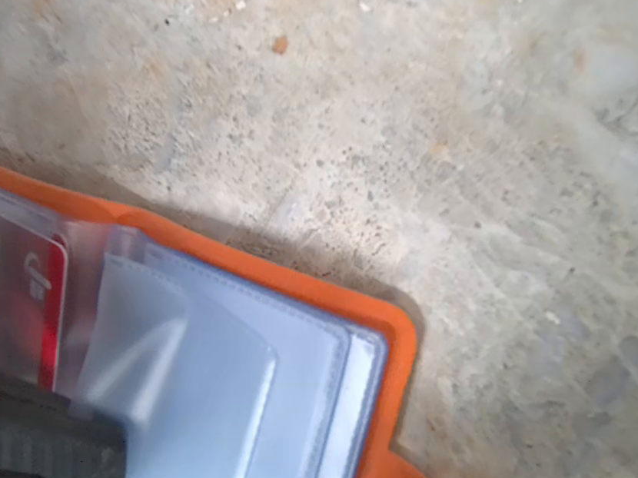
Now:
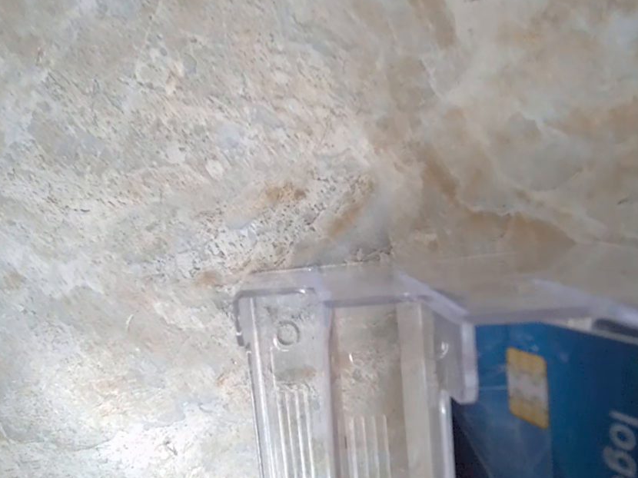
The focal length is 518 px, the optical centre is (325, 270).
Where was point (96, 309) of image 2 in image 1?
out of view
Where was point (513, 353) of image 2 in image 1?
moved
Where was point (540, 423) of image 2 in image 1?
moved
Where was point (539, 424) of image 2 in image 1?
moved
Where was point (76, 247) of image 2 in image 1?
out of view
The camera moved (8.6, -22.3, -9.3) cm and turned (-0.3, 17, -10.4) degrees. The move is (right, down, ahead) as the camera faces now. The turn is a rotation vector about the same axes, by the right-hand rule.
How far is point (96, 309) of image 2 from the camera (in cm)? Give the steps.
In image 1: out of view, so can't triangulate
Estimated depth ≈ 16.7 cm
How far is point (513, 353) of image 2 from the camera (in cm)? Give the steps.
In image 1: it moved, so can't triangulate
Estimated depth ≈ 8.6 cm
